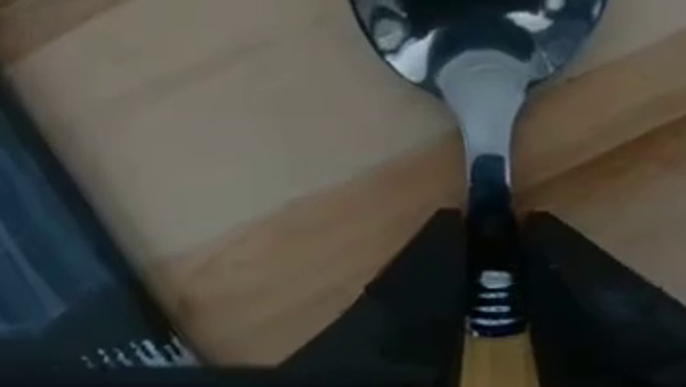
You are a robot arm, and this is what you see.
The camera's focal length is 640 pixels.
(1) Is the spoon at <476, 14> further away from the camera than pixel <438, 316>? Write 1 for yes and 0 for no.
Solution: 1
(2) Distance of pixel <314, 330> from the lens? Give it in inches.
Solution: The camera is 4.7 inches from pixel <314, 330>.
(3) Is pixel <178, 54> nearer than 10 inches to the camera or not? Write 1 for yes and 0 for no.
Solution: 1
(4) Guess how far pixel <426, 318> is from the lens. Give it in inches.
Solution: It's about 2.7 inches away.
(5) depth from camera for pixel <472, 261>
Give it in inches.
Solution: Approximately 3.8 inches.
